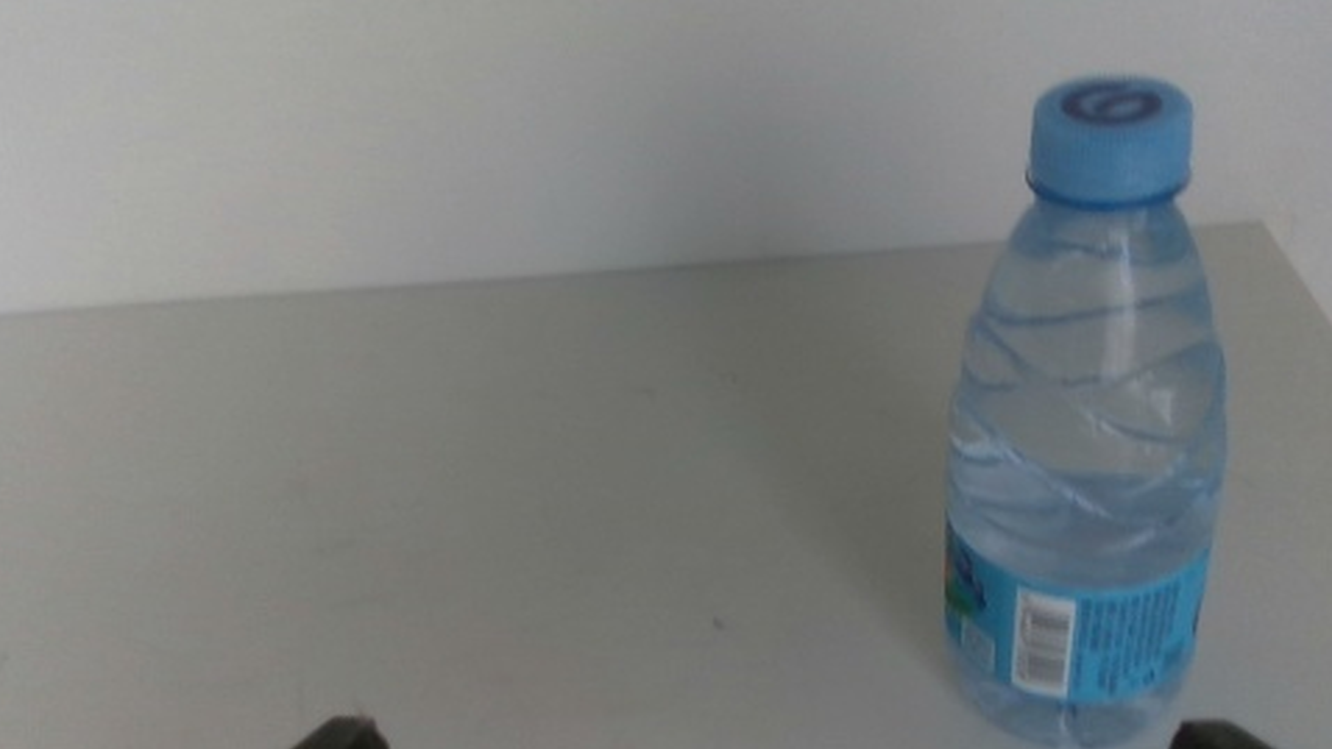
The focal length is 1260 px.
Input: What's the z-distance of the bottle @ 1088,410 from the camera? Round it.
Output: 28 centimetres, roughly.
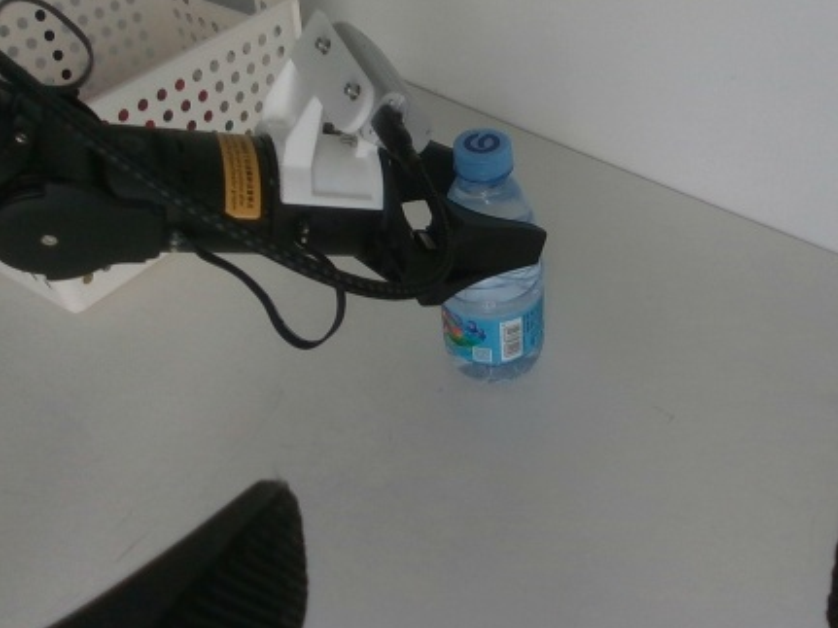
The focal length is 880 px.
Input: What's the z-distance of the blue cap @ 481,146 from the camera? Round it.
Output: 44 centimetres, roughly.
